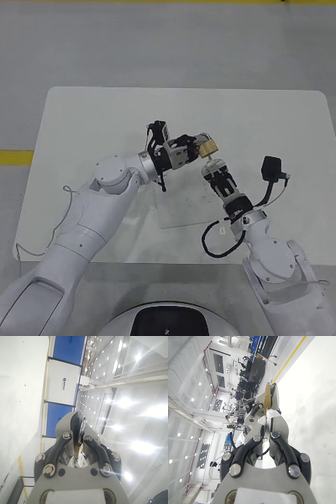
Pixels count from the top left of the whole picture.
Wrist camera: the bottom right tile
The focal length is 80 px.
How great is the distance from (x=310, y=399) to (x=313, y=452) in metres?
0.177

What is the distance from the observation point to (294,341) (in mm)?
1473

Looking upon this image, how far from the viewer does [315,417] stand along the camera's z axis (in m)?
0.230

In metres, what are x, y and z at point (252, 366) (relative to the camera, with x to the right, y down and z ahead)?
(0.009, -2.503, 3.535)

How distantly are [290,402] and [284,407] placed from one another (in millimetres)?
52

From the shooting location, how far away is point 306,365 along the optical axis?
0.950ft

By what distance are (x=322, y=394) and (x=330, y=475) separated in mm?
229

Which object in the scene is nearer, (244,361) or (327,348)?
(327,348)

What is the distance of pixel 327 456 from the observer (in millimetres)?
184

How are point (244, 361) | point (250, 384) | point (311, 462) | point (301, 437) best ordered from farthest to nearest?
point (250, 384), point (244, 361), point (301, 437), point (311, 462)

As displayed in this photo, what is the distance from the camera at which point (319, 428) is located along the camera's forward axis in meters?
0.214

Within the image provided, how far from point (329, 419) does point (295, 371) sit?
0.981 feet

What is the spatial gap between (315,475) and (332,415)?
182 millimetres

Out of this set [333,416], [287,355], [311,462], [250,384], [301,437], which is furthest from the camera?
[250,384]

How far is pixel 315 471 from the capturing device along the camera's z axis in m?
0.209

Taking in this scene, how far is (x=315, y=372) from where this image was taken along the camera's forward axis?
24.6cm

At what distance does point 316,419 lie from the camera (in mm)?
227

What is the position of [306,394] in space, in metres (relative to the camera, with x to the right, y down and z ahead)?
(0.212, -0.098, 0.279)

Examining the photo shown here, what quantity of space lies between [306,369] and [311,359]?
42 millimetres

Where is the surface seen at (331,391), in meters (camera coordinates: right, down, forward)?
(0.227, -0.080, 0.189)

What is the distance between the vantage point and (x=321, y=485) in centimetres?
18.6

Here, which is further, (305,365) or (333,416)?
(305,365)

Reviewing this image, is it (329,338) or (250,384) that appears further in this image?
(250,384)
